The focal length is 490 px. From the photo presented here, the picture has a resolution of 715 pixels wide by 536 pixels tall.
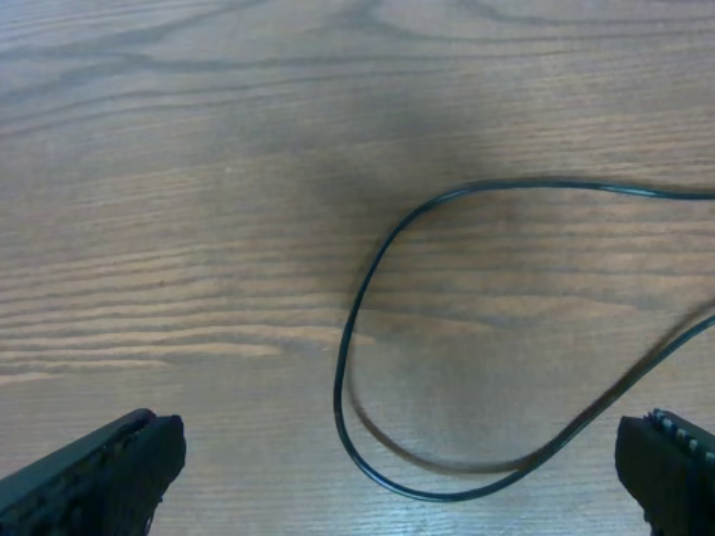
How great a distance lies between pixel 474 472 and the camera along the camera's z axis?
270 millimetres

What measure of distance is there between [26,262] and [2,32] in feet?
0.73

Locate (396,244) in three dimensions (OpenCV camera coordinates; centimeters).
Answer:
(2.7, -1.5, 31.7)

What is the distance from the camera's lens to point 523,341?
0.28 meters

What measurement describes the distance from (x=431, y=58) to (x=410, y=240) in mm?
143

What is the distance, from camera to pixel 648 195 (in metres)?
0.29

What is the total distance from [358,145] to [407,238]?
80mm

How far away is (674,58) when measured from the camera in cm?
31.7

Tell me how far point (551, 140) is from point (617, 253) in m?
0.09

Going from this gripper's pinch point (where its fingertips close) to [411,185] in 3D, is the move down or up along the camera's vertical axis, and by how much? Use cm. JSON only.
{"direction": "up", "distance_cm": 9.0}

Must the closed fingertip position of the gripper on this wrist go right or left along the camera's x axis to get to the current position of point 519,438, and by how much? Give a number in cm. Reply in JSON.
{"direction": "right", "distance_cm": 8.5}

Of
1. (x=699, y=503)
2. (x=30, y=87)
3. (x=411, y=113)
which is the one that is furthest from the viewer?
(x=30, y=87)

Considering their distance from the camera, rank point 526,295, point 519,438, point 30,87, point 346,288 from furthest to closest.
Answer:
point 30,87
point 346,288
point 526,295
point 519,438

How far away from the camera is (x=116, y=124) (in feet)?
1.28

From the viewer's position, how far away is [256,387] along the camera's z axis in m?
0.31

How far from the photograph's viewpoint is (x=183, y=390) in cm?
31.7

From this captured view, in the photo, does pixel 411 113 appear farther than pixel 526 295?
Yes

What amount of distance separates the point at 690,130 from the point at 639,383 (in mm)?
173

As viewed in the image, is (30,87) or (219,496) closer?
(219,496)

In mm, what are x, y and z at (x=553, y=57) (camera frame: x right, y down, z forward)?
(141, -152, 335)

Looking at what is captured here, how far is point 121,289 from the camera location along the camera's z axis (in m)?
0.35

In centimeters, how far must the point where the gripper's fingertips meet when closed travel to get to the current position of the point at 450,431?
19.9

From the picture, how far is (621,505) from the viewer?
0.25 metres

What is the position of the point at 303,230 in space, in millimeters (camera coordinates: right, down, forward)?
(-36, -26, 333)

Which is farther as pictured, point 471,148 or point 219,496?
point 471,148

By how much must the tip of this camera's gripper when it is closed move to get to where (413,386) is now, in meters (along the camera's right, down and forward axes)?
(0.026, 0.037, 0.195)

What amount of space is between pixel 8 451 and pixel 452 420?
284 millimetres
